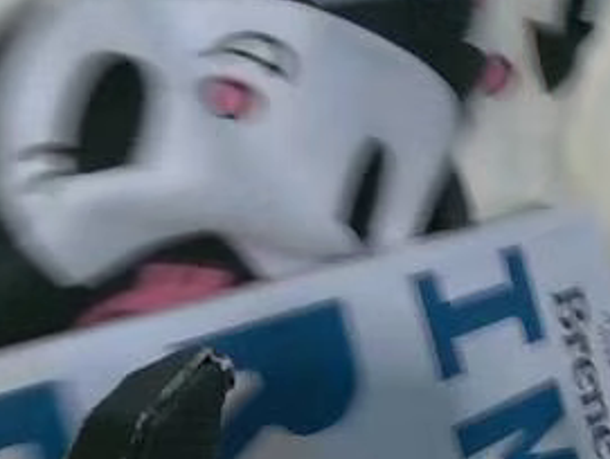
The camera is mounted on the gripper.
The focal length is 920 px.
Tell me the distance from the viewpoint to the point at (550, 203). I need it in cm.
I'd say 22.5 centimeters.
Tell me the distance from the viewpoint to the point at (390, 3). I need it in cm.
I'd say 18.3 centimeters.
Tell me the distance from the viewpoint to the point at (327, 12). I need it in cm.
I'd say 17.5 centimeters.
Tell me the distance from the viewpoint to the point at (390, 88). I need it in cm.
I'd say 18.5 centimeters.
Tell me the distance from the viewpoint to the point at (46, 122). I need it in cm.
I'd say 14.7 centimeters.
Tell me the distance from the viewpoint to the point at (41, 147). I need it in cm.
I'd say 14.6 centimeters.
